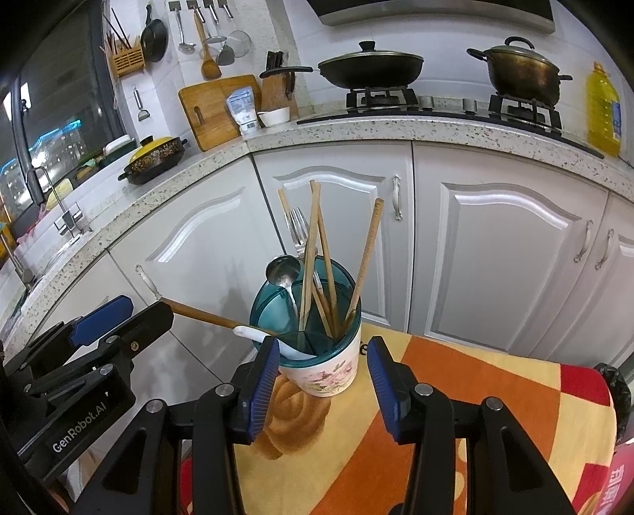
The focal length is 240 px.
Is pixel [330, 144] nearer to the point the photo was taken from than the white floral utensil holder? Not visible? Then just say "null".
no
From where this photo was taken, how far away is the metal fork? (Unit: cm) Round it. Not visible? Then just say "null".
26 centimetres
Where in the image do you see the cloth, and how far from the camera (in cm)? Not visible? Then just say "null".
[502, 380], 24 centimetres
